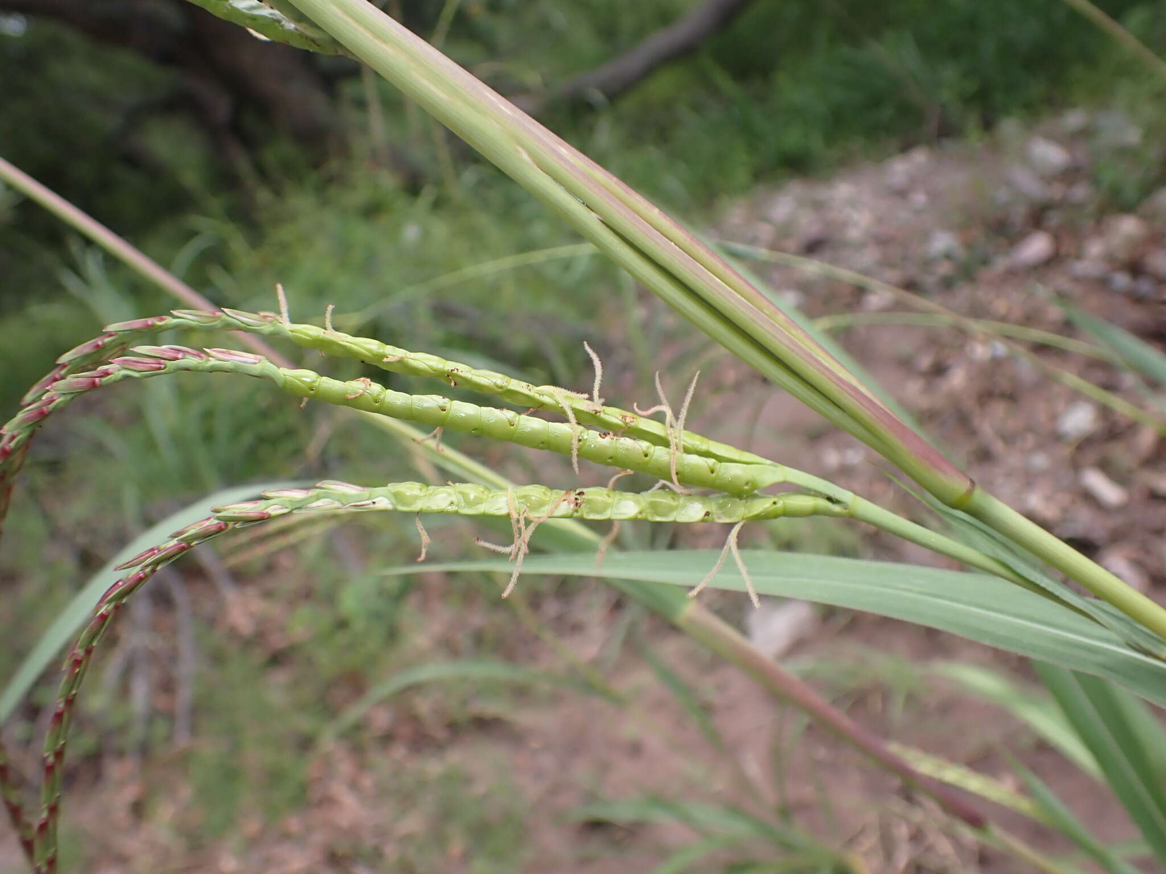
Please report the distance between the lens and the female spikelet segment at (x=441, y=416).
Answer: 10.7 centimeters
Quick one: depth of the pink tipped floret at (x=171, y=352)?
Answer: 9.6 centimeters
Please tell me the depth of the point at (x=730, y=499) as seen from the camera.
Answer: 11.4 centimeters
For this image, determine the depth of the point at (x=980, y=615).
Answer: 13.6 centimeters
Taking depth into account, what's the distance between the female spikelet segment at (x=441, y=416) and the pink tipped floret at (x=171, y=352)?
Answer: 3.0 centimeters
